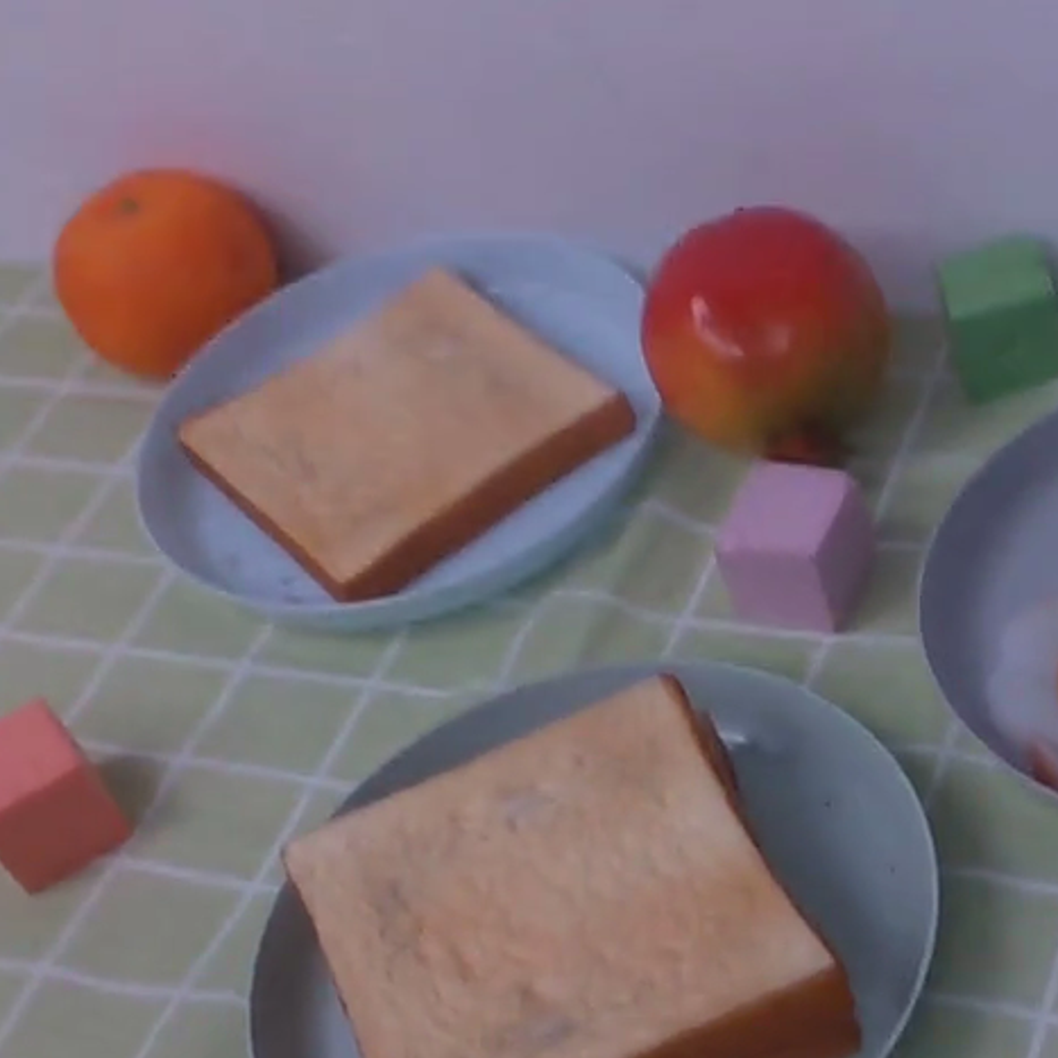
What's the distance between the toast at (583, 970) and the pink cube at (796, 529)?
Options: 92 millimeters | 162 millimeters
162 millimeters
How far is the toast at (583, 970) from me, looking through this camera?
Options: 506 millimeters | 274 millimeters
506 millimeters
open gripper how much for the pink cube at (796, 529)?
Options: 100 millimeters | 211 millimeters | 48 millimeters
48 millimeters
